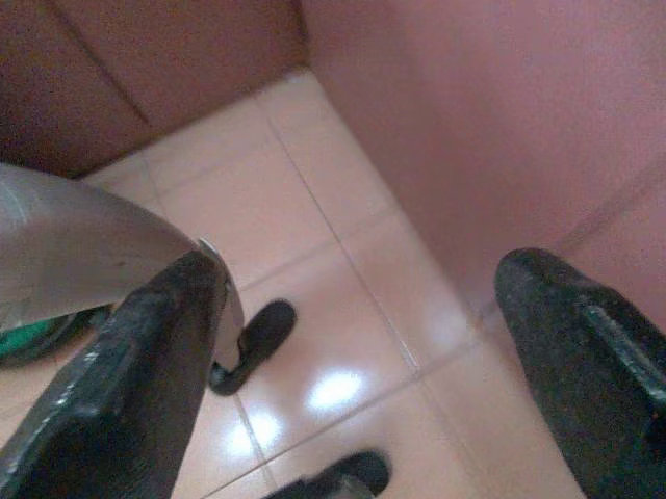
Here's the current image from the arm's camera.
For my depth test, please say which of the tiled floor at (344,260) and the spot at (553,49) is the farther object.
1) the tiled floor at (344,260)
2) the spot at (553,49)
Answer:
1) the tiled floor at (344,260)
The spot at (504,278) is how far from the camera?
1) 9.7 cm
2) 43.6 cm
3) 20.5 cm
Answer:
1) 9.7 cm
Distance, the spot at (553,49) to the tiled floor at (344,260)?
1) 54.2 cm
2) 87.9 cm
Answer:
1) 54.2 cm
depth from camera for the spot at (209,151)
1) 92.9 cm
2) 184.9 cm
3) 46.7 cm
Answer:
1) 92.9 cm
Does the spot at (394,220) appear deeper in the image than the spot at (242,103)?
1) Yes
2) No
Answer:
2) No
